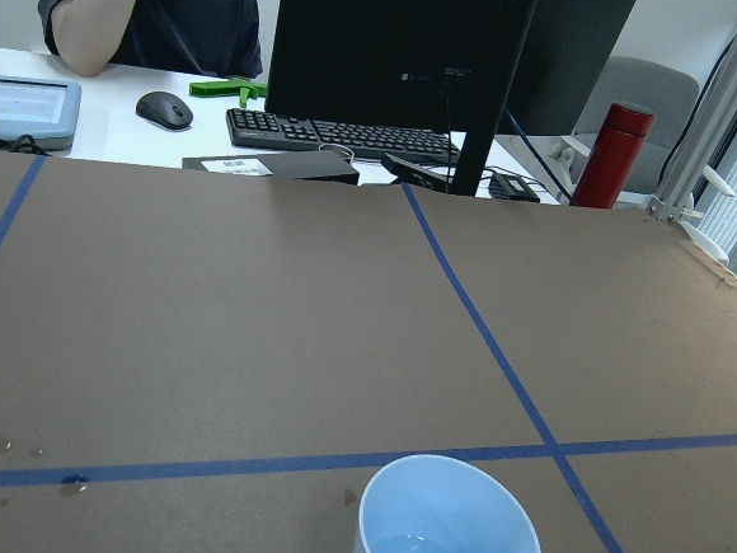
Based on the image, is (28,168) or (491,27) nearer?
(28,168)

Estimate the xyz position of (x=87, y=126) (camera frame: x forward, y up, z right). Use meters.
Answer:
(0.924, 0.236, -0.443)

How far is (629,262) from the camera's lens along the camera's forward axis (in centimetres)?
68.0

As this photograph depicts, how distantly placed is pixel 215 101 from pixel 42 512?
960 millimetres

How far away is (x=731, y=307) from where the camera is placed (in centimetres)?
64.4

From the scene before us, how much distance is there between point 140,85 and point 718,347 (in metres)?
1.043

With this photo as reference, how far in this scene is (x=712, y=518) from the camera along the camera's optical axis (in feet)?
1.265

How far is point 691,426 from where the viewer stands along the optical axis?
1.507 ft

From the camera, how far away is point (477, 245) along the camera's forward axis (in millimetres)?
638

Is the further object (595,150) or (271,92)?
(595,150)

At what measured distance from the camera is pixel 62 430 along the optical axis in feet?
1.108

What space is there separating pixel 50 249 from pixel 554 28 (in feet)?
2.310

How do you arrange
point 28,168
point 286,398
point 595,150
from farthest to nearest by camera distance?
point 595,150 > point 28,168 > point 286,398

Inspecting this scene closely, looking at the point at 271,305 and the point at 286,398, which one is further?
the point at 271,305

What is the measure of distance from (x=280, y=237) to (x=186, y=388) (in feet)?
0.713

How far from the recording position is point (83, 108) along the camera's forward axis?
976 millimetres

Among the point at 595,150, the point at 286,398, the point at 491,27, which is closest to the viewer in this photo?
the point at 286,398

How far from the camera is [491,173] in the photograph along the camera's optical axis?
1.107 meters

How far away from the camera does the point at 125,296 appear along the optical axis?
0.447 metres

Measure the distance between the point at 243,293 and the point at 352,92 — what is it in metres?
0.393

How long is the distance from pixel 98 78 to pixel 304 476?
1.017 meters

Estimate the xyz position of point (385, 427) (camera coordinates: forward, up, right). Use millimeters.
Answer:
(392, -101, 11)

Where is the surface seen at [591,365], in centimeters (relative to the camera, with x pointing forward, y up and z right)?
(49.8, -7.6, 19.0)
